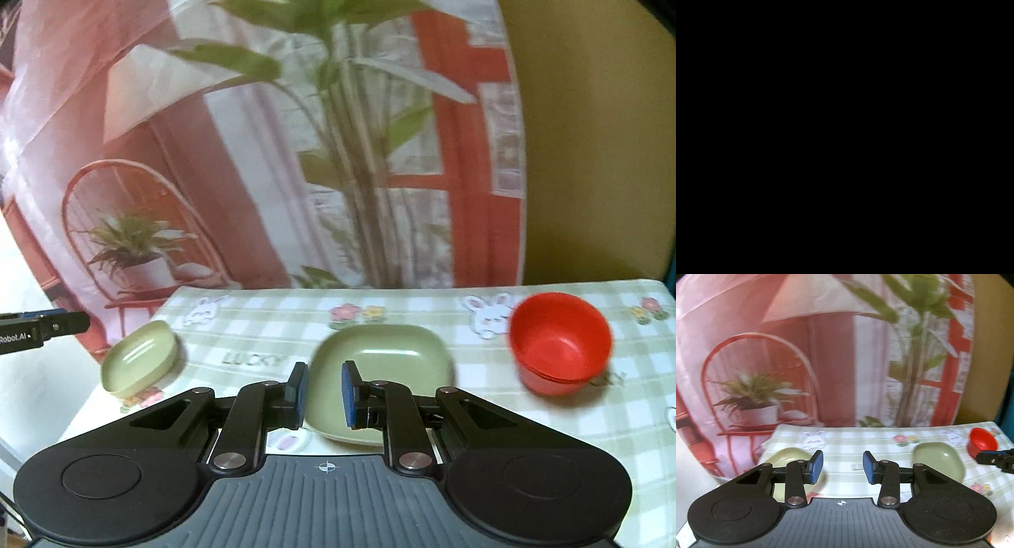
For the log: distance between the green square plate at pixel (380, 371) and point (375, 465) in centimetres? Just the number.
29
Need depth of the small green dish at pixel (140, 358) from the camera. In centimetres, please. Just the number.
46
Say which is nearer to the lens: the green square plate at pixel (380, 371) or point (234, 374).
green square plate at pixel (380, 371)
